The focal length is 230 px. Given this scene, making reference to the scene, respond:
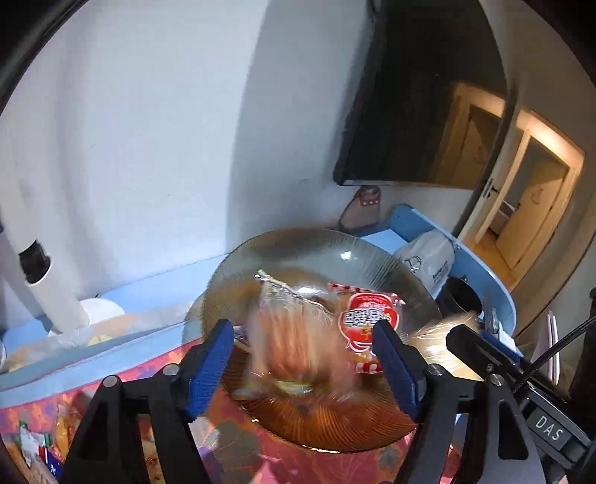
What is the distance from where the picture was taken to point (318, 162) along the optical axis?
340 mm

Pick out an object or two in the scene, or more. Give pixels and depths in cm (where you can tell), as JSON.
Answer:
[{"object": "blurred orange-brown snack bag", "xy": [294, 350]}, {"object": "red-and-white packet", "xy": [363, 317], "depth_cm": 24.7}]

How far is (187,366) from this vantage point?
0.07m

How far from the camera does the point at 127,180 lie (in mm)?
188

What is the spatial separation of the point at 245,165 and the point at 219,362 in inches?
10.04

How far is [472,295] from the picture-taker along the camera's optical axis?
286mm

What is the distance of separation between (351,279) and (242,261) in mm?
152

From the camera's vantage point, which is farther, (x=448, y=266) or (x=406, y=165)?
(x=448, y=266)

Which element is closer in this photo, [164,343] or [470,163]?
[164,343]

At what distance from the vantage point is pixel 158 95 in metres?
0.15

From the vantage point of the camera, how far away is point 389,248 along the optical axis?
491 millimetres

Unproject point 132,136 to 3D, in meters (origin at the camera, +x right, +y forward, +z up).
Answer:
(-0.170, 0.161, 0.128)

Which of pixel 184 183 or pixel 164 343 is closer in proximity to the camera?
pixel 164 343

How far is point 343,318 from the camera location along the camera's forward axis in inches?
9.84

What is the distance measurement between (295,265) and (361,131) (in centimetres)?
18.7

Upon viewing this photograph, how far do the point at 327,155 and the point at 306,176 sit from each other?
49 mm

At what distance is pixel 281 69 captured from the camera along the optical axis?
0.20 metres

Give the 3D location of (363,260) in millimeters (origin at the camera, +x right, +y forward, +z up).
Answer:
(89, 313, 2)
